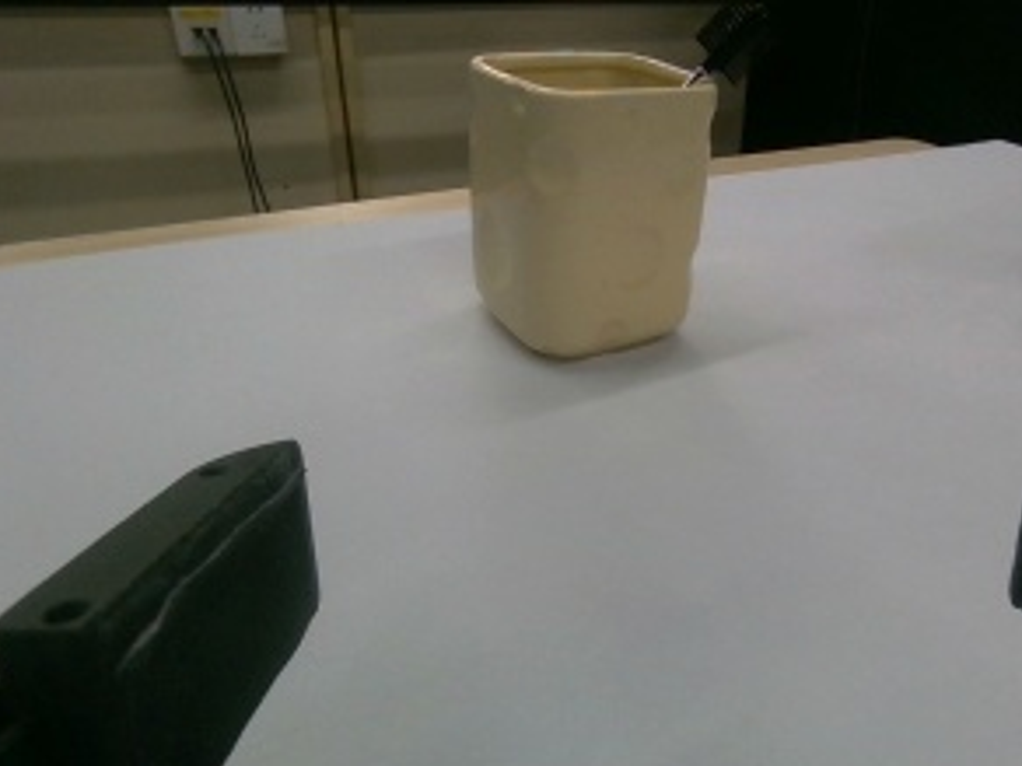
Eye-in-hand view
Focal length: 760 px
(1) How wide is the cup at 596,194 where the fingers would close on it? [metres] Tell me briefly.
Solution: The span of the cup at 596,194 from edge to edge is 0.093 m.
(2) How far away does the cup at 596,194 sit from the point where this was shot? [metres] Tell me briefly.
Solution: From the lens, the cup at 596,194 is about 0.280 m away.
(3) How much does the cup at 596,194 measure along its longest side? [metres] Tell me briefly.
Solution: In real life, the cup at 596,194 is about 0.134 m long.
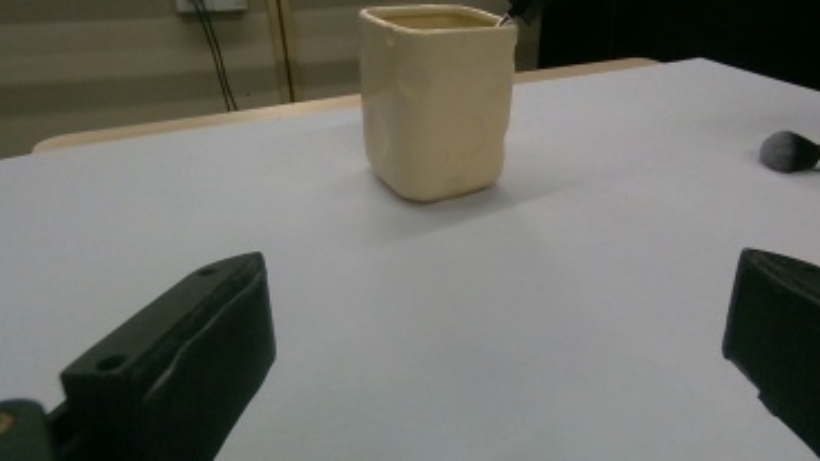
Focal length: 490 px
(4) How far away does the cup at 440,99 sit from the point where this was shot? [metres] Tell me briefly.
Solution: From the lens, the cup at 440,99 is about 0.278 m away.
